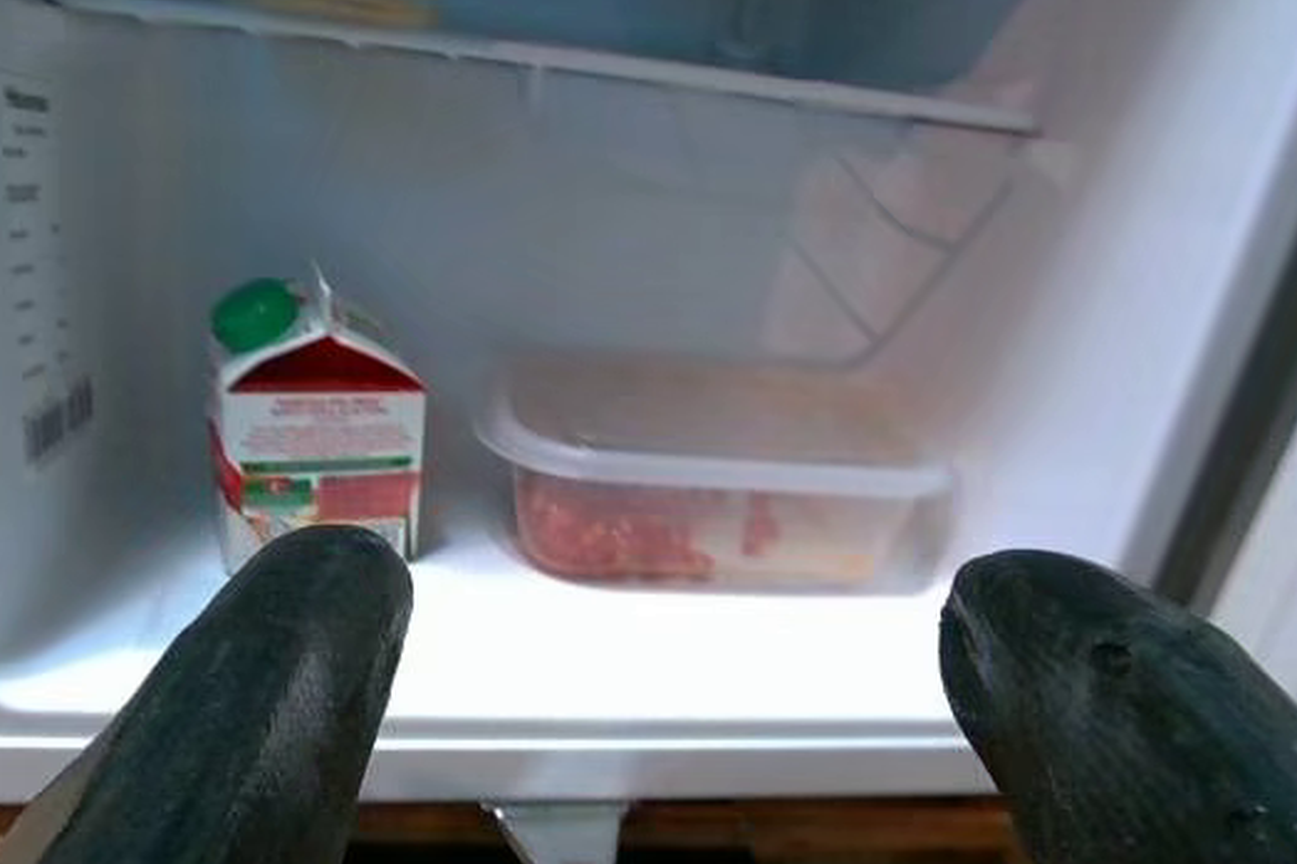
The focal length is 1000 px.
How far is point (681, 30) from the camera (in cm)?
54.9
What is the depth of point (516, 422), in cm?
37.4
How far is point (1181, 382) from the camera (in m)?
0.305
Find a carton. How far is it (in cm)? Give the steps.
Location: (313, 429)
Edge pixels: (208, 423), (426, 410)
Apparent size = √((426 - 208)² + (423 - 410)²) = 218 px
Real size ≈ 7.2 cm
Distance = focal length · real size / apparent size = 1000 · 7.2 / 218 = 33.0 cm
